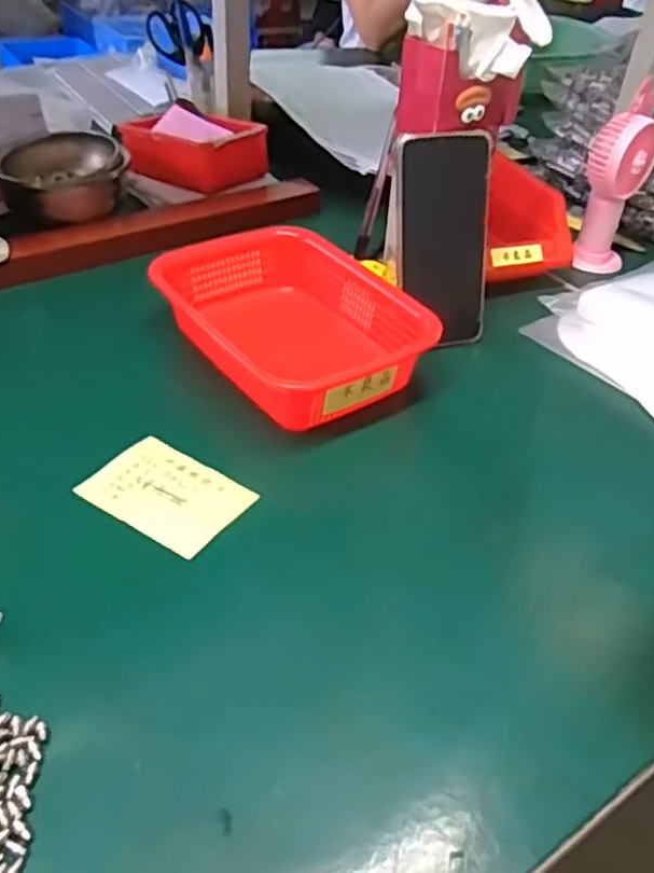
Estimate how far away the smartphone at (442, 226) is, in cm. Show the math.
Edges: (449, 134), (442, 345)
Real span across the line of sight ≈ 16.8 cm
Span in the image = √((449 − 442)² + (345 − 134)²) = 211 px
Focal length ≈ 740 px
Depth = focal length × real span / span in the image = 740 × 16.8 / 211 = 58.9 cm
